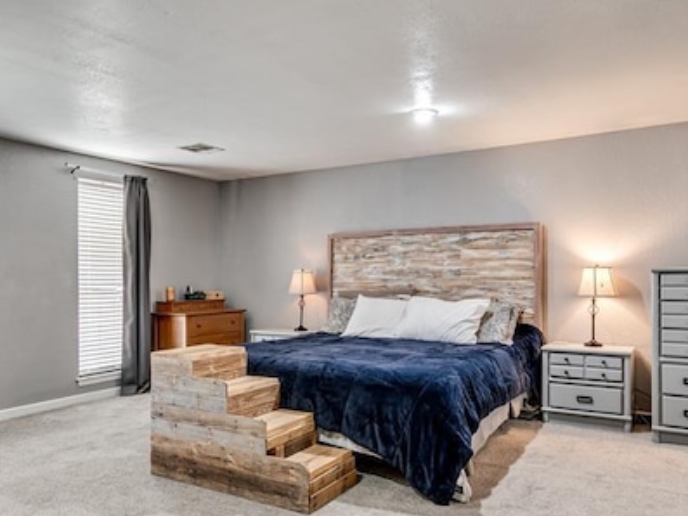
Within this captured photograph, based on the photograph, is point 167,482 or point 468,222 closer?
point 167,482

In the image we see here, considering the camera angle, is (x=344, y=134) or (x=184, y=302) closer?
(x=344, y=134)

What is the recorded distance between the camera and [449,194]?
218 inches

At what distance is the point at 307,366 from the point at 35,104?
2.60 m

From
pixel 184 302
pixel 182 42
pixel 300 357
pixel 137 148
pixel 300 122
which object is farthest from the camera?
pixel 184 302

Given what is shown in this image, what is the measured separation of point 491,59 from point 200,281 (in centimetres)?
455

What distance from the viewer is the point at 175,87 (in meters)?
3.67

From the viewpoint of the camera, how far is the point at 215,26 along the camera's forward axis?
2825 mm

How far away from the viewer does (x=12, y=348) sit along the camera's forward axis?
486 centimetres

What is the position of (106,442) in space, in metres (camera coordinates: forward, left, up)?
(4.08, 1.72, -1.34)

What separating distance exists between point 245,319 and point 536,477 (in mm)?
4248

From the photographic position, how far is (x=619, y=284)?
4.72 metres

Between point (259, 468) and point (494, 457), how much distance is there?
63.8 inches

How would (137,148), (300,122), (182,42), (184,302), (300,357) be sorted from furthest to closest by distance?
1. (184,302)
2. (137,148)
3. (300,122)
4. (300,357)
5. (182,42)

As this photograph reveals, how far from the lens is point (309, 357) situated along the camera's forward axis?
146 inches

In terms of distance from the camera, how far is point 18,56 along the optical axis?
10.4 feet

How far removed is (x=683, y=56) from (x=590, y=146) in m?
1.73

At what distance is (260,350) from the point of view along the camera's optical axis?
4003 millimetres

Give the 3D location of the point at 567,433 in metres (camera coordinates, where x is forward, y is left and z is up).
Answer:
(4.25, -1.69, -1.33)

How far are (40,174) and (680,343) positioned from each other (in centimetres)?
537

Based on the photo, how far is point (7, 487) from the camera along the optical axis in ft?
10.5

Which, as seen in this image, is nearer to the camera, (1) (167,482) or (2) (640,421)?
(1) (167,482)

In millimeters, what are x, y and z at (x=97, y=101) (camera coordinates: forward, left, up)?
(3938, 1659, 1049)
